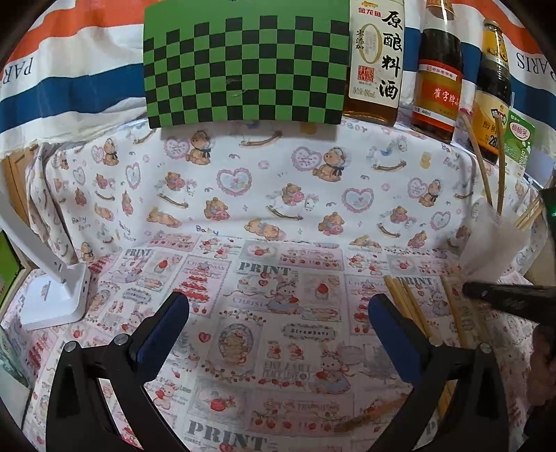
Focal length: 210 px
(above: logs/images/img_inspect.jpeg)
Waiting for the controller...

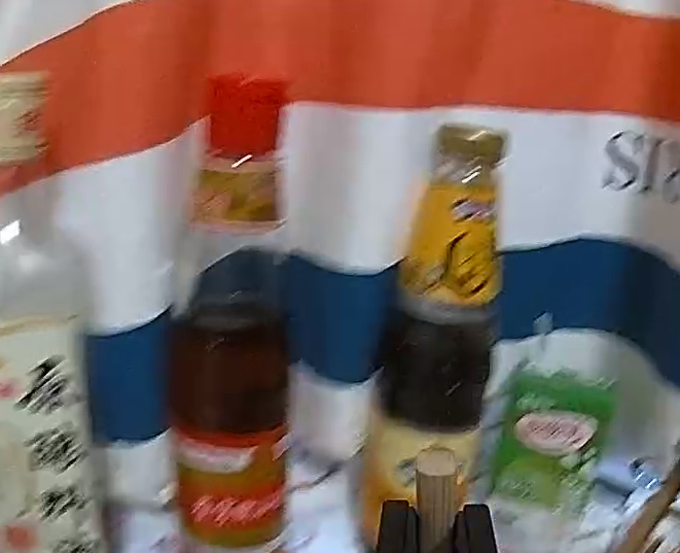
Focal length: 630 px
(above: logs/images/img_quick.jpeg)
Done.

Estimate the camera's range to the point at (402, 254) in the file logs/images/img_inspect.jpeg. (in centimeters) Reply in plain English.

Estimated at 24.2 centimeters.

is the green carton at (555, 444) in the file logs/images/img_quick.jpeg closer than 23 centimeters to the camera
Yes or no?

no

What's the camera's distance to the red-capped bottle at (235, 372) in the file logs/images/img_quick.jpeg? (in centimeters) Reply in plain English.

The camera is 27.7 centimeters from the red-capped bottle at (235, 372) in the file logs/images/img_quick.jpeg.

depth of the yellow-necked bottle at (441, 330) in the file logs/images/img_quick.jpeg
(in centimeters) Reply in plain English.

The yellow-necked bottle at (441, 330) in the file logs/images/img_quick.jpeg sits about 29.1 centimeters away.

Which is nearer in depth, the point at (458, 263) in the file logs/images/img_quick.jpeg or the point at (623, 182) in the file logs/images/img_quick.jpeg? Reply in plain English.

Closer: the point at (458, 263) in the file logs/images/img_quick.jpeg

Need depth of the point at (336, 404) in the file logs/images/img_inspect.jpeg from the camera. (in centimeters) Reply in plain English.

It's about 11.0 centimeters away.

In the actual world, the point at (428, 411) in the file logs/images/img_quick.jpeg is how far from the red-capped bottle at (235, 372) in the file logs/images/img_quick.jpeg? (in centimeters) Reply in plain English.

Straight line: 9.5 centimeters.

